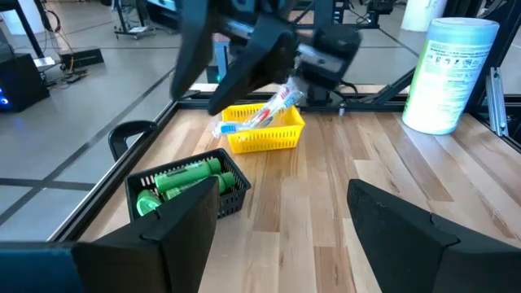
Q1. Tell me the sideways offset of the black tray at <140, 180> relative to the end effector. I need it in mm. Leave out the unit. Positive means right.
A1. -192

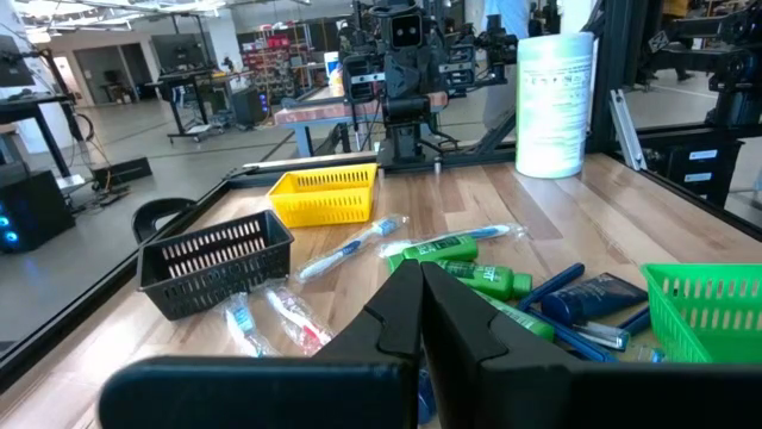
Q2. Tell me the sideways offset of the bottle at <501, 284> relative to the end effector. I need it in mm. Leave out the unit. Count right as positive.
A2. +98

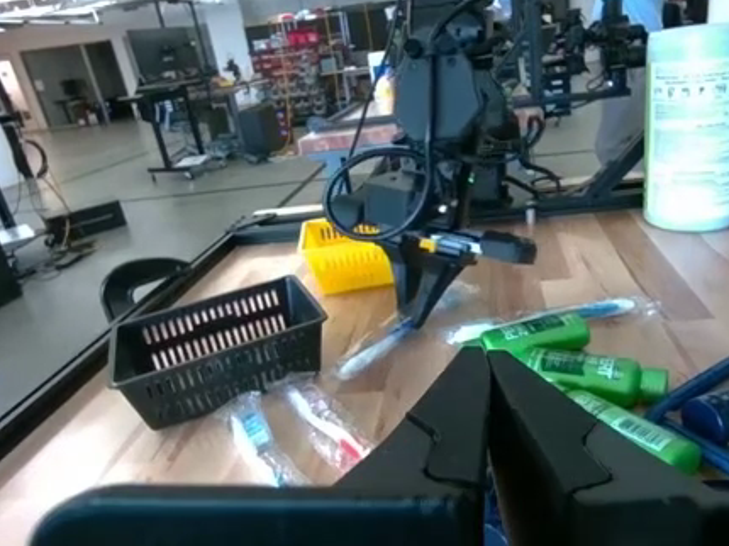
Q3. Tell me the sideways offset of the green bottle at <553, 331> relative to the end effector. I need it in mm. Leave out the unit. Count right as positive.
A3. +79

